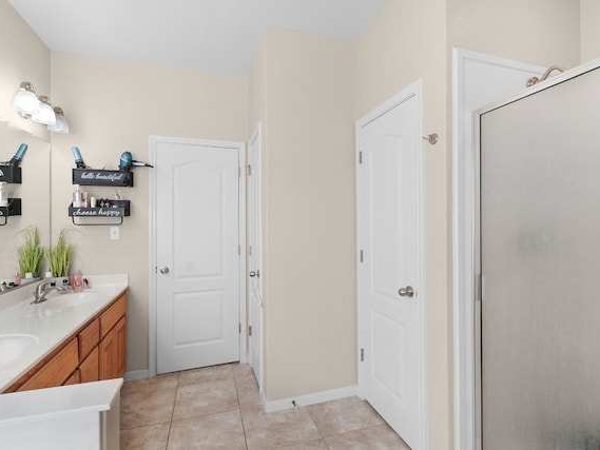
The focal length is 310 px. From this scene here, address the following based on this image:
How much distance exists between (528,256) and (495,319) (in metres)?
0.33

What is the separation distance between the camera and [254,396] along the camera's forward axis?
7.90 feet

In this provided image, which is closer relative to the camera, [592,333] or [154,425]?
[592,333]

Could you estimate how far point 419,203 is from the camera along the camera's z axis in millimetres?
1692

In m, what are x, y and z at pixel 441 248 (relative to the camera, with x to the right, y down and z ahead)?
(0.69, 0.11, 1.53)

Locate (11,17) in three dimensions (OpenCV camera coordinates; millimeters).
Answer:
(-1866, -1342, 2015)

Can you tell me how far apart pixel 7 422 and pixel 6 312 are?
1.69 metres

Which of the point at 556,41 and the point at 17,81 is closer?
the point at 556,41

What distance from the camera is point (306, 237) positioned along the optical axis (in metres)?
2.31

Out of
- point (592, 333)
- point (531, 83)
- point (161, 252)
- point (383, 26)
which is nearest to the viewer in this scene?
point (592, 333)

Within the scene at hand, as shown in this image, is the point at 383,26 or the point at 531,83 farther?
the point at 383,26

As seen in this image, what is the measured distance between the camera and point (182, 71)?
9.27ft

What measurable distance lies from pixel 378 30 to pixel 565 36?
1063 mm

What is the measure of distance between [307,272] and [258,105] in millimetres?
1369

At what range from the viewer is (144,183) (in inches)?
107

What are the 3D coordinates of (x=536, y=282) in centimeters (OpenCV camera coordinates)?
(90, 22, 118)

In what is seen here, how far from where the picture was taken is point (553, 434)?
43.7 inches

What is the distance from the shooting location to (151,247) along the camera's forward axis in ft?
8.96

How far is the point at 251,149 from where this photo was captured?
9.52 ft

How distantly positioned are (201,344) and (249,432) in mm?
1088

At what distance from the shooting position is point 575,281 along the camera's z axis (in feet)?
3.45

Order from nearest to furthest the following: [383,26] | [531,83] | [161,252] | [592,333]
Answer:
[592,333] < [531,83] < [383,26] < [161,252]

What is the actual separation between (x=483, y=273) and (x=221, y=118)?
2.51 m
